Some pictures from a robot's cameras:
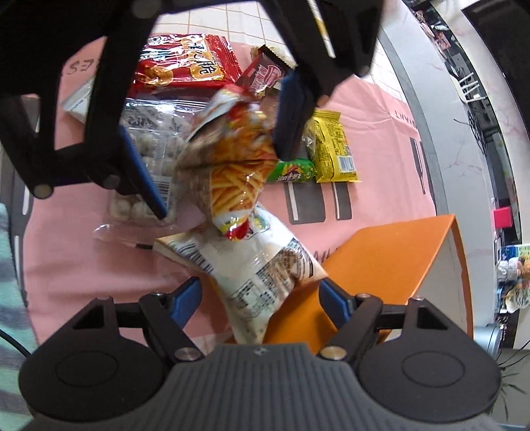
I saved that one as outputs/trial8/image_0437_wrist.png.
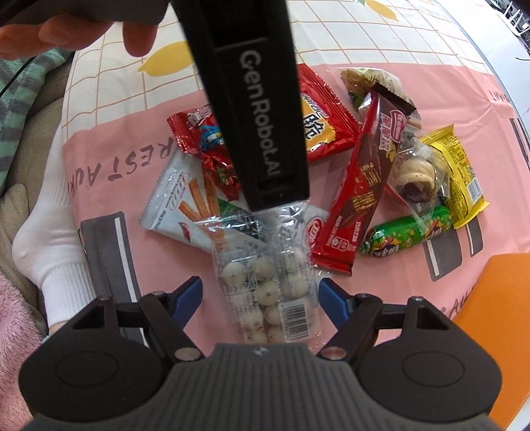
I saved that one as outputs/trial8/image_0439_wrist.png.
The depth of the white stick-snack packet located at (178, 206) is 157mm.
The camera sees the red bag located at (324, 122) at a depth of 152mm.
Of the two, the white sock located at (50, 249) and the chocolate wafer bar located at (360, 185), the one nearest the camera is the chocolate wafer bar.
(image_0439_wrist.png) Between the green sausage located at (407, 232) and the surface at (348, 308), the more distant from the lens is the green sausage located at (407, 232).
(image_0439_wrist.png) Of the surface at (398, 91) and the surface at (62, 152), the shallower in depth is the surface at (398, 91).
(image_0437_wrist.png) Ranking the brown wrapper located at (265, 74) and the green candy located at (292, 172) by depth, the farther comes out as the green candy.
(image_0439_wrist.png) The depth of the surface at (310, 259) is 155mm.
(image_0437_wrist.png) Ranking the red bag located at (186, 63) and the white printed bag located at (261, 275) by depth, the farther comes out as the red bag.
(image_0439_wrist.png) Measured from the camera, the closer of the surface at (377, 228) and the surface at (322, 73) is the surface at (377, 228).
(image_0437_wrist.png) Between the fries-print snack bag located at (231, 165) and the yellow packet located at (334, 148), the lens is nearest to the fries-print snack bag.
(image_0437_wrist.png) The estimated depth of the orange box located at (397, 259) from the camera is 161mm.
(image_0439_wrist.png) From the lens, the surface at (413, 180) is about 147mm away.
